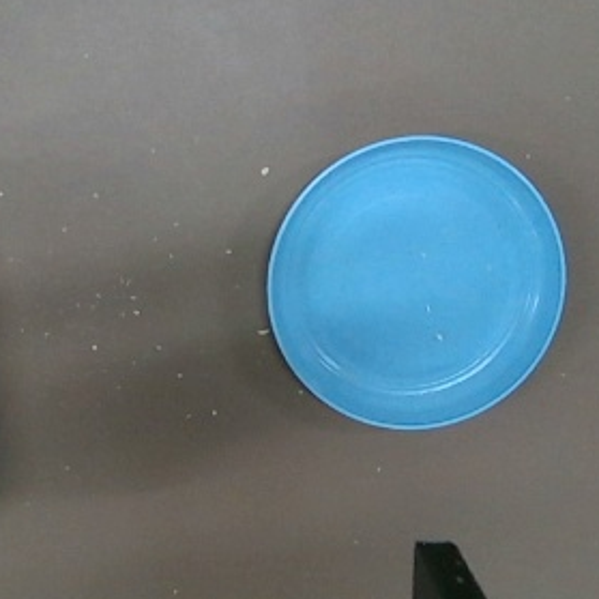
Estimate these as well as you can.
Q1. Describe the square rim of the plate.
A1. The plate's rim is round, not square.

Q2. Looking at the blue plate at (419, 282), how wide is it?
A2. 20.1 centimetres

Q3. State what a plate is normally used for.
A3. A plate is normally used for holding or serving food.

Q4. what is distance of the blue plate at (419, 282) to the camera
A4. 56.7 centimetres

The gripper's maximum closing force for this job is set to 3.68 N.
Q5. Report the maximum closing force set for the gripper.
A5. 3.68 N

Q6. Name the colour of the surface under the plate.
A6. Greyish brown

